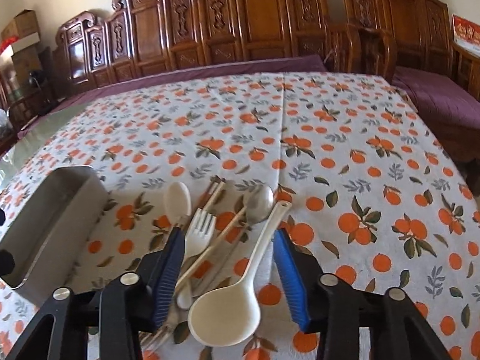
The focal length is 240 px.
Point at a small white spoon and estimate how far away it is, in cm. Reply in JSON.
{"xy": [177, 200], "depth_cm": 28.3}
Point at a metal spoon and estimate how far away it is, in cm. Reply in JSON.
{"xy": [261, 201], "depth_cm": 26.4}
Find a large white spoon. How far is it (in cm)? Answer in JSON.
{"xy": [230, 305], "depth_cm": 17.7}
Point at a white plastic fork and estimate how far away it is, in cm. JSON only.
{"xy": [200, 230], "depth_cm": 23.2}
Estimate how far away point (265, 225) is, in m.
0.244
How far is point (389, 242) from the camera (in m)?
0.199
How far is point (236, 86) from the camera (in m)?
0.582
